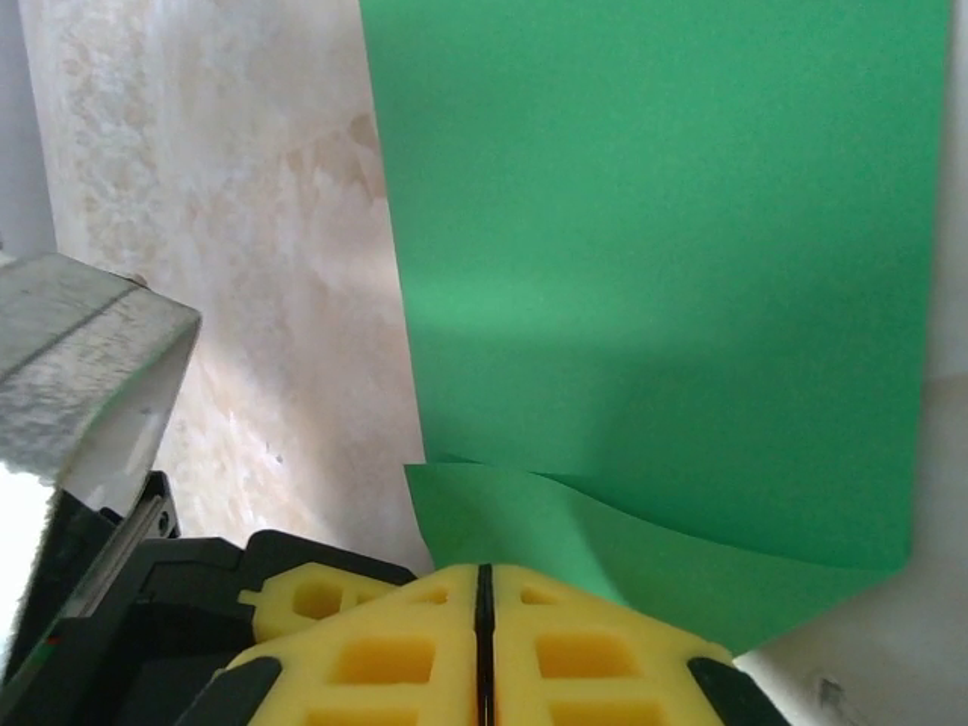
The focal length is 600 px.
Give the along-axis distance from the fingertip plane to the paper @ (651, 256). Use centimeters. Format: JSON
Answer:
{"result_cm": 2.1}
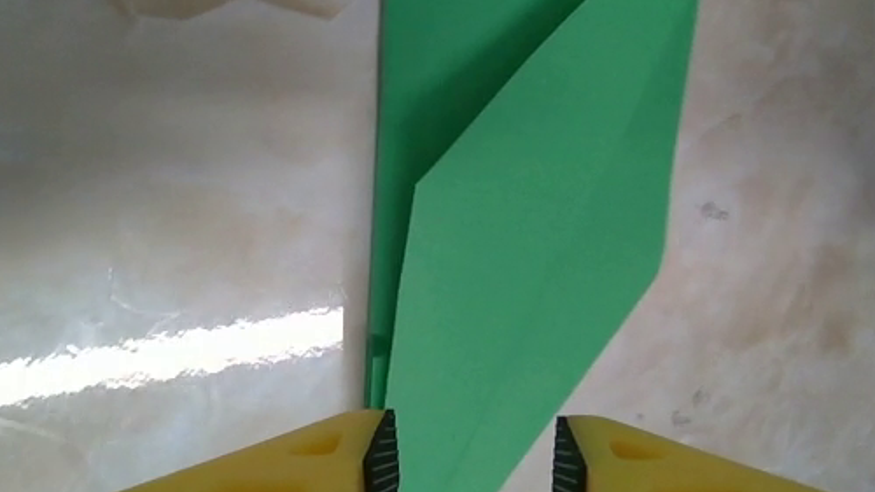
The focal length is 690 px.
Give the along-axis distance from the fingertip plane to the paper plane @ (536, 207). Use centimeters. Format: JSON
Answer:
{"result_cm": 7.3}
